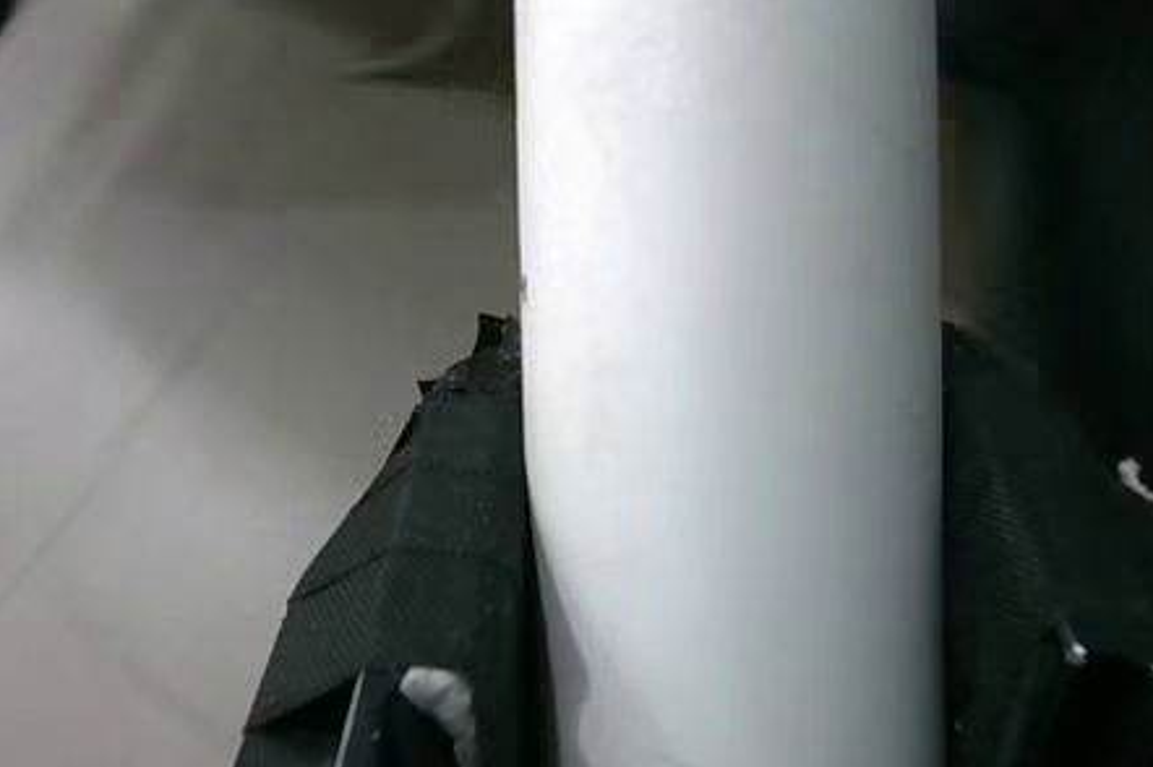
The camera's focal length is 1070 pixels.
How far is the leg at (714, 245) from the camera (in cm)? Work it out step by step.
Actual size: about 2.9 cm
Edges: (520, 248), (938, 242)
Apparent size = sqrt((938 - 520)^2 + (248 - 242)^2) = 418 px
Depth = focal length * actual size / apparent size = 1070 * 2.9 / 418 = 7.4 cm
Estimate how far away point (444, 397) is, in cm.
8.1
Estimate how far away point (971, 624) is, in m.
0.069
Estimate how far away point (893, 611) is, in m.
0.069
